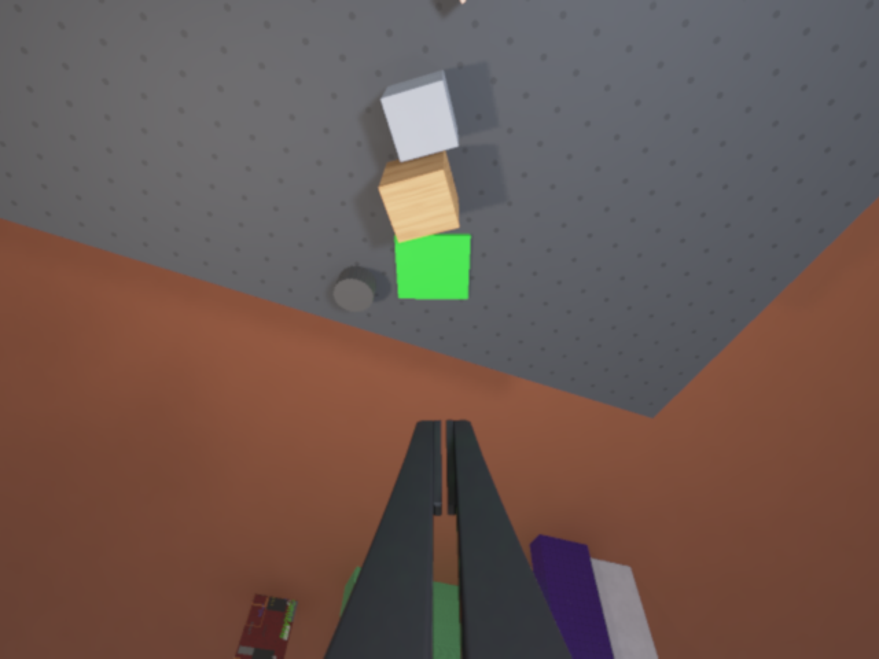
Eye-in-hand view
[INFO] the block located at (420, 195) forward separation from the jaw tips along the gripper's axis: 219 mm
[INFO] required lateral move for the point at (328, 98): Left
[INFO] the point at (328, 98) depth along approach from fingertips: 273 mm
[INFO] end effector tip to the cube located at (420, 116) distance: 233 mm
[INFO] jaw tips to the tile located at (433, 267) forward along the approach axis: 264 mm
